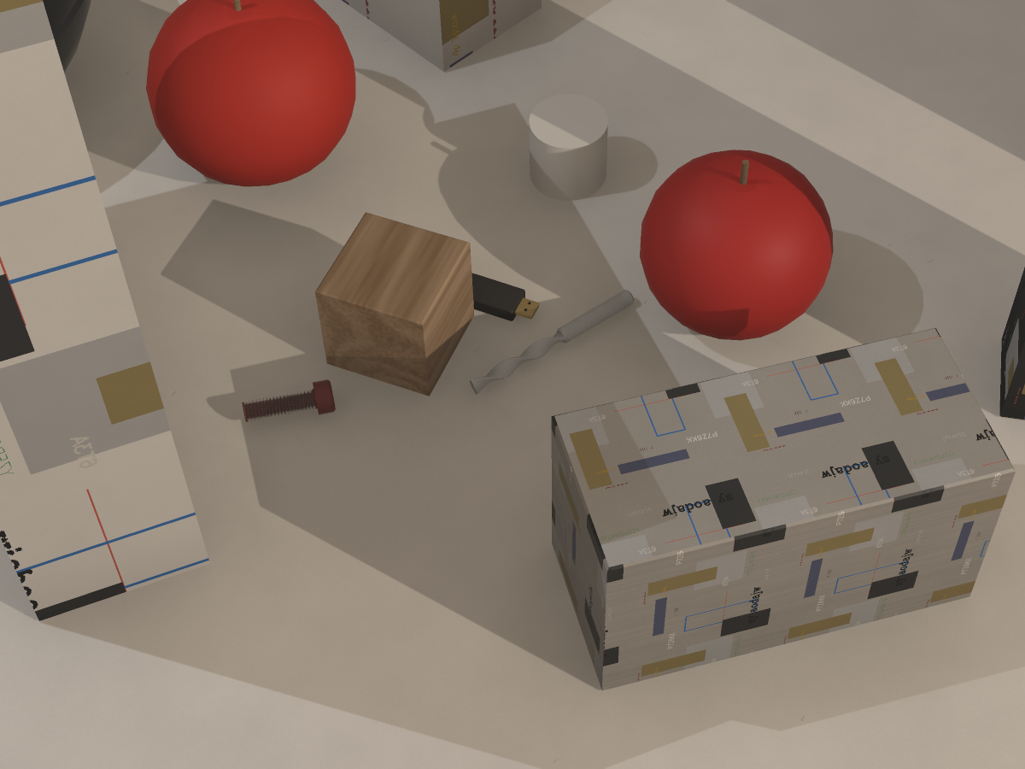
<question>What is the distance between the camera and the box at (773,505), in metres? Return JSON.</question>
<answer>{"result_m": 0.521}</answer>
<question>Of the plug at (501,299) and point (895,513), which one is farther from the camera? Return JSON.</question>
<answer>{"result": "plug at (501,299)"}</answer>
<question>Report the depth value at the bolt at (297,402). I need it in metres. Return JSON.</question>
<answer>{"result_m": 0.635}</answer>
